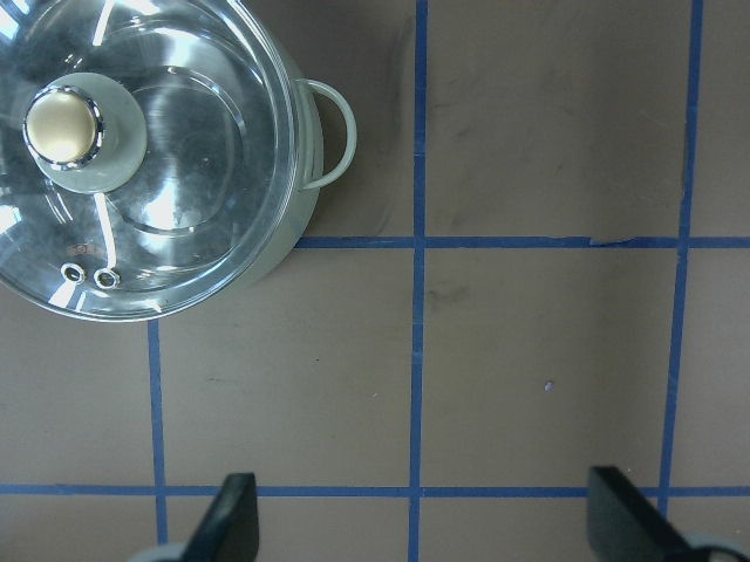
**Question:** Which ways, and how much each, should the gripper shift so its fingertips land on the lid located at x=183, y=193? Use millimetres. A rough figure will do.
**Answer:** Left 151 millimetres, up 99 millimetres, forward 236 millimetres

